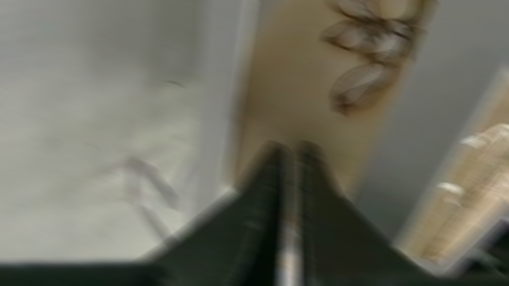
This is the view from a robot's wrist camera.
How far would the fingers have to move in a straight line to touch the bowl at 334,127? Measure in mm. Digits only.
17
